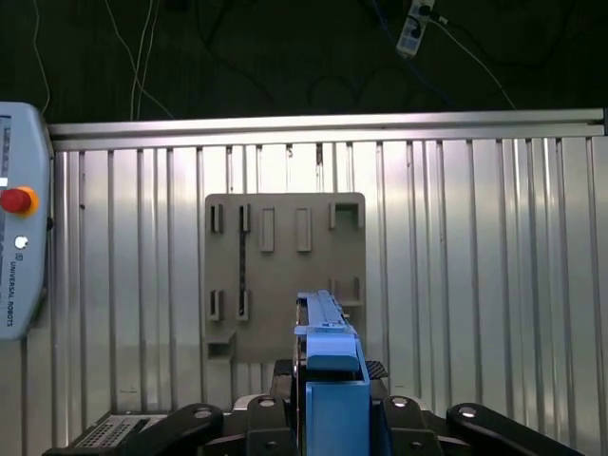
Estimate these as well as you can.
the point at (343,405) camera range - 12 cm
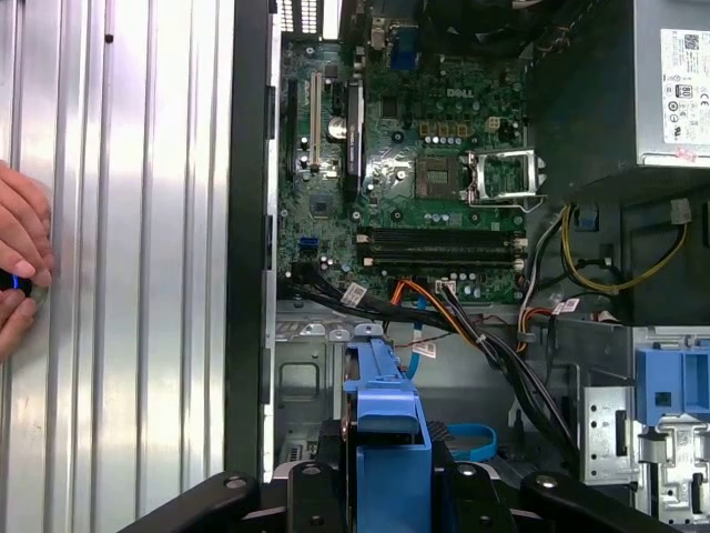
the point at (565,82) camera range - 37 cm
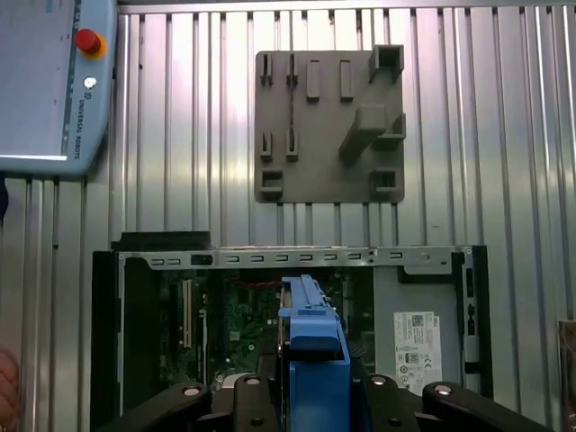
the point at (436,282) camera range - 33 cm
